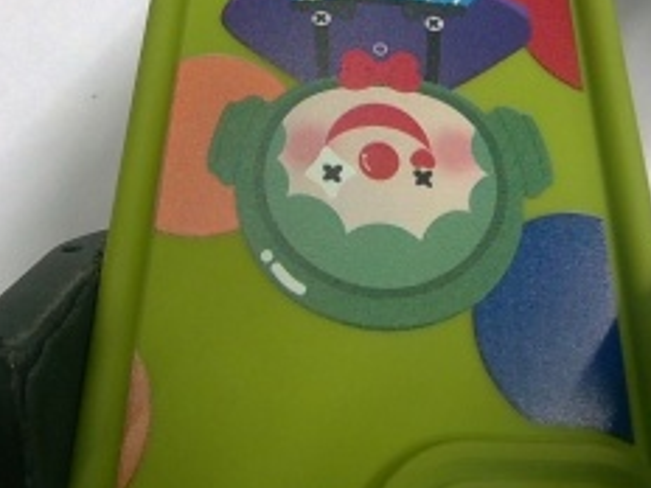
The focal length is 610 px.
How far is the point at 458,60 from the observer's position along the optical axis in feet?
0.283

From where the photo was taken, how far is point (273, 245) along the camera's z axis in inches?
3.07

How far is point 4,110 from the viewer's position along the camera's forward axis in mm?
175

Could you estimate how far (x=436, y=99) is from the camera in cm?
8.4

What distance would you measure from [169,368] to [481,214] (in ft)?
0.143

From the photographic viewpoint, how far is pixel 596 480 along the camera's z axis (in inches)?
2.74

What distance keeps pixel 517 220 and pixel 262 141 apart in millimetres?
35

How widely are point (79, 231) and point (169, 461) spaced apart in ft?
0.365

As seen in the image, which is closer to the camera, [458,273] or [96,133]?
[458,273]

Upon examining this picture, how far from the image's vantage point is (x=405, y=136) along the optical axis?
0.271 feet

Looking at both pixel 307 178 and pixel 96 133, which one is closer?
pixel 307 178

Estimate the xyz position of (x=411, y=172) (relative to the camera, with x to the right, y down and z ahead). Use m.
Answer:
(0.011, -0.010, 0.081)

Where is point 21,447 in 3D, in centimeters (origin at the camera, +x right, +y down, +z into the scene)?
(-3.1, 2.1, 6.2)

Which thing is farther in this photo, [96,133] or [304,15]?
[96,133]

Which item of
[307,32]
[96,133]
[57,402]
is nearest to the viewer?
[57,402]

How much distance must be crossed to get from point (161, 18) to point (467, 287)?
57 millimetres

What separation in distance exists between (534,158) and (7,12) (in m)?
0.175

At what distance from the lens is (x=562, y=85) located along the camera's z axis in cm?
8.5

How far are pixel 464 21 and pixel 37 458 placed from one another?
79mm

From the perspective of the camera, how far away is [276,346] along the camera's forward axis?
0.074 metres

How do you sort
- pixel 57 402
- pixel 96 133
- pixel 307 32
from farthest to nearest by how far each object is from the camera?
pixel 96 133
pixel 307 32
pixel 57 402

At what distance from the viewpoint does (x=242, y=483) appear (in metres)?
0.070

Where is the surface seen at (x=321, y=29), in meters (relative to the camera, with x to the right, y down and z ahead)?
(-0.001, -0.031, 0.088)
